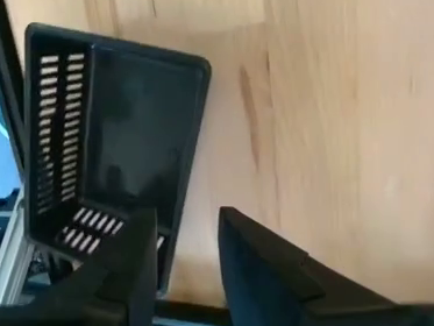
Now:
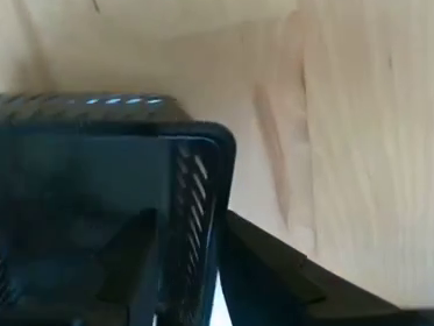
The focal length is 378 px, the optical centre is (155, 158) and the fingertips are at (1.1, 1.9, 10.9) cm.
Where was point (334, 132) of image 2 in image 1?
[286, 102]
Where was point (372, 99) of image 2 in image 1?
[307, 81]
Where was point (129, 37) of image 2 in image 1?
[171, 32]
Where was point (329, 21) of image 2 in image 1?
[282, 30]
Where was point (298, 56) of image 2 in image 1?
[265, 49]
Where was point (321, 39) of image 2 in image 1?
[277, 39]
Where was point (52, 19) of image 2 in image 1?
[130, 20]
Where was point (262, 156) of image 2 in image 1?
[243, 116]
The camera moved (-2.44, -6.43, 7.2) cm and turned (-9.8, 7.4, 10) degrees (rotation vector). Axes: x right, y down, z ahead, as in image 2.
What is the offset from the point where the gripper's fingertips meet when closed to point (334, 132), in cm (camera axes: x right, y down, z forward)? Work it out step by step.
In image 1: (286, 102)
Lens distortion: small
Without the rotation = (286, 102) rotated by (9.8, -7.4, -10) degrees = (221, 19)
Disparity in x = 221 - 334 = -113 px
Pixels from centre = 221 - 155 = 66 px
Depth = (focal length * move right - pixels from centre * move ahead) / disparity = (378 * (-2.44) - 66 * 7.2) / (-113) = (-922.32 - 475.2) / (-113) = -1397.52 / (-113) = 12.4 cm
Right of the camera = (x - centre x) * depth / focal length = (334 - 155) * 12.4 / 378 = 5.9 cm
Down from the camera = (y - centre y) * depth / focal length = (132 - 158) * 12.4 / 378 = -0.9 cm
Offset = (right, down, depth) - fingertips = (5.9, -0.9, 12.4) - (1.1, 1.9, 10.9) = (4.8, -2.8, 1.5) cm
Between the fingers? no
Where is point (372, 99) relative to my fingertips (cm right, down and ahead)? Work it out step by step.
In image 1: (307, 81)
Lens distortion: small
Without the rotation = (307, 81) rotated by (9.8, -7.4, -10) degrees = (238, -7)
Disparity in x = 238 - 372 = -134 px
Pixels from centre = 238 - 155 = 83 px
Depth = (focal length * move right - pixels from centre * move ahead) / disparity = (378 * (-2.44) - 83 * 7.2) / (-134) = (-922.32 - 597.6) / (-134) = -1519.92 / (-134) = 11.3 cm
Right of the camera = (x - centre x) * depth / focal length = (372 - 155) * 11.3 / 378 = 6.5 cm
Down from the camera = (y - centre y) * depth / focal length = (99 - 158) * 11.3 / 378 = -1.8 cm
Offset = (right, down, depth) - fingertips = (6.5, -1.8, 11.3) - (1.1, 1.9, 10.9) = (5.4, -3.7, 0.4) cm
Between the fingers? no
